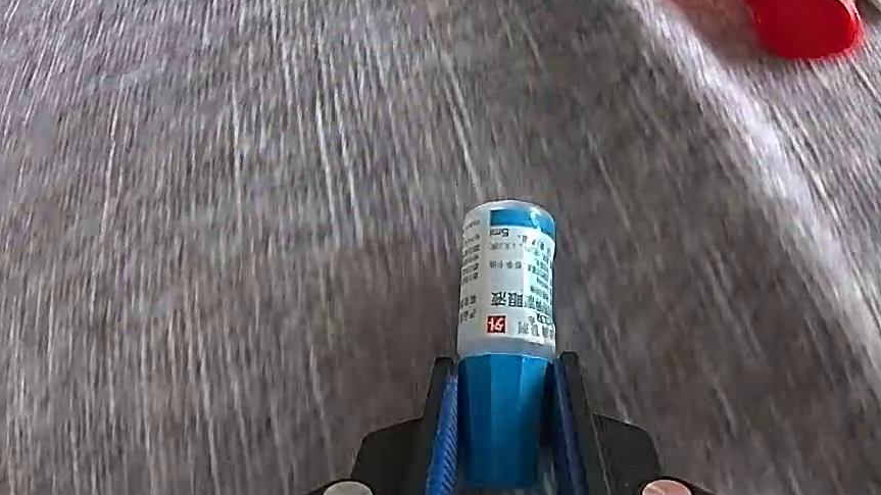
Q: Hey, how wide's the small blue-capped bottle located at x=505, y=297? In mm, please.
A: Approximately 19 millimeters.
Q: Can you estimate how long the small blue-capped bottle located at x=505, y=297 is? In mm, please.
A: Approximately 56 millimeters.
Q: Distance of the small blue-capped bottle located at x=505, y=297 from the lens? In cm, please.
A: Approximately 11.7 centimeters.
